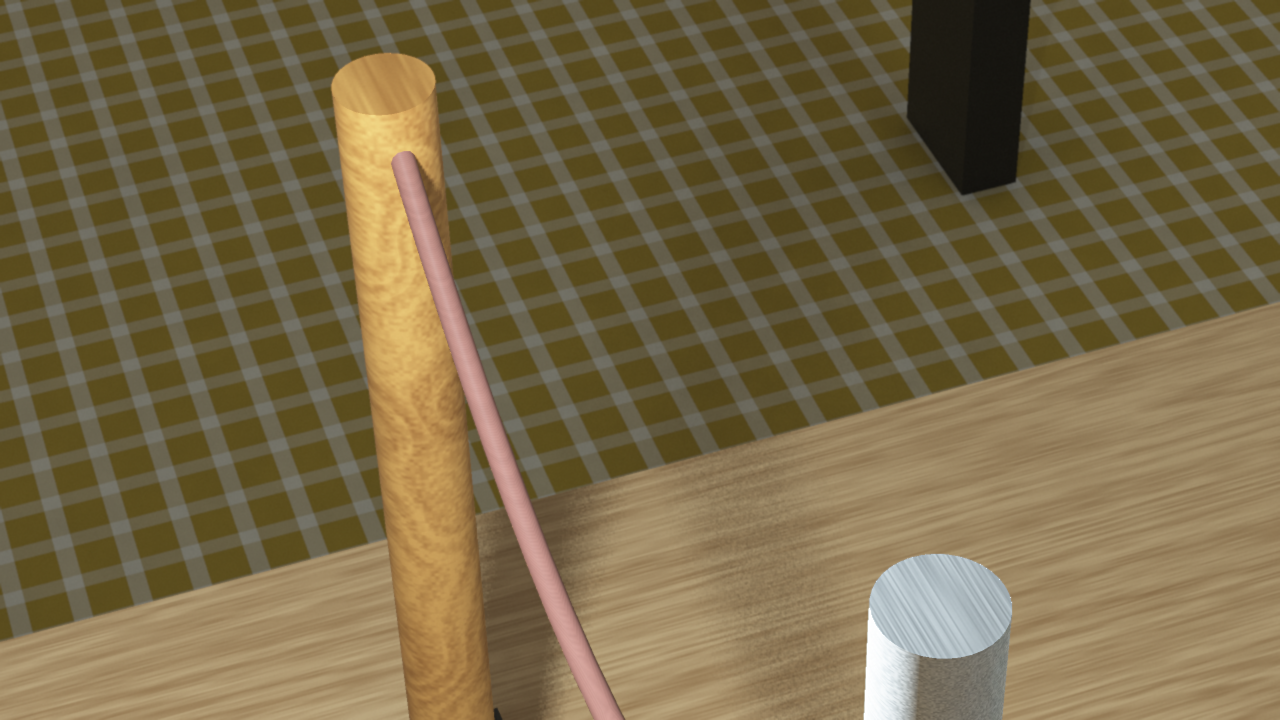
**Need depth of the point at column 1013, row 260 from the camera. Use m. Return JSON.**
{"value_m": 2.12}

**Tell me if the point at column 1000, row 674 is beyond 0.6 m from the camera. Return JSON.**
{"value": false}

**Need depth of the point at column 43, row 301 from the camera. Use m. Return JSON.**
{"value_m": 2.11}

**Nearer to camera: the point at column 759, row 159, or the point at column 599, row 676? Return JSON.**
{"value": "point at column 599, row 676"}

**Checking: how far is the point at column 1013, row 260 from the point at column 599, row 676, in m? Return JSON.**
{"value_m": 1.60}

